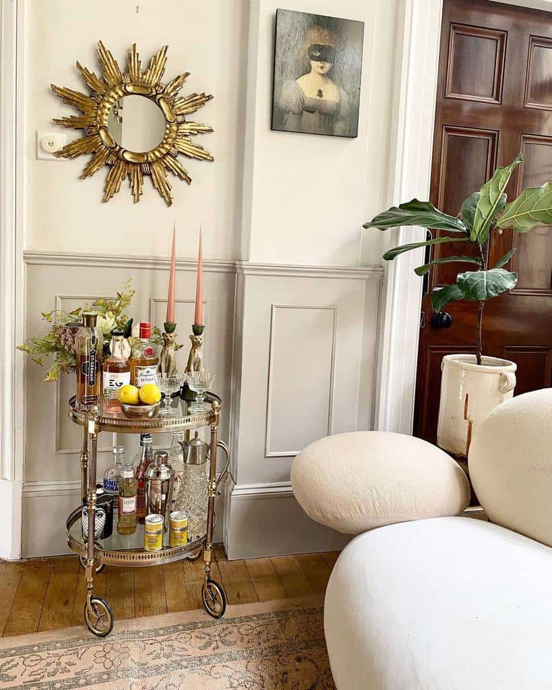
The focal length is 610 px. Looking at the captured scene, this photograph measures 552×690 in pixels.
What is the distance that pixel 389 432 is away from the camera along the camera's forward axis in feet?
7.15

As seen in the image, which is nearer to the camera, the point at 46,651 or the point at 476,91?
the point at 46,651

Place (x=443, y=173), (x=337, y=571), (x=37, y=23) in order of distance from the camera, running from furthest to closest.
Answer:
(x=443, y=173), (x=37, y=23), (x=337, y=571)

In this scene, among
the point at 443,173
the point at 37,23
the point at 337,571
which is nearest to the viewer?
the point at 337,571

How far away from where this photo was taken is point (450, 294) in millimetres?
2064

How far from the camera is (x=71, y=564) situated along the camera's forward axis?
218 cm

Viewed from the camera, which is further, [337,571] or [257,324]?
[257,324]

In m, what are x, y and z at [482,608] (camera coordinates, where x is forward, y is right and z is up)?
(1.21, 0.41, -0.52)

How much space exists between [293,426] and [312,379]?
0.20 m

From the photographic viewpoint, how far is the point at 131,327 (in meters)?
2.02

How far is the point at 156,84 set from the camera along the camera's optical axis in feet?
6.91

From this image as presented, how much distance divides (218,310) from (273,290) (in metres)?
0.24

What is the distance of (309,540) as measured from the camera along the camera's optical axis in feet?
7.76

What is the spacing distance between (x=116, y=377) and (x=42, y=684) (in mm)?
837

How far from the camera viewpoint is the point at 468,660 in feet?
3.59

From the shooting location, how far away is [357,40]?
7.16 ft

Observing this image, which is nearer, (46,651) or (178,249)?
(46,651)

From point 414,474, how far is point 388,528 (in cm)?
19

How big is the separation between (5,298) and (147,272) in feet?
1.58

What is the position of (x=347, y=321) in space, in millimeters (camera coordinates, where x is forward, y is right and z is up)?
(2330, 274, 89)

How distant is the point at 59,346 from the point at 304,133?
1.13 meters

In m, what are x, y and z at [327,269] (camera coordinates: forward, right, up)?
(2.25, 0.19, 0.28)

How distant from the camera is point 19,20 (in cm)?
196
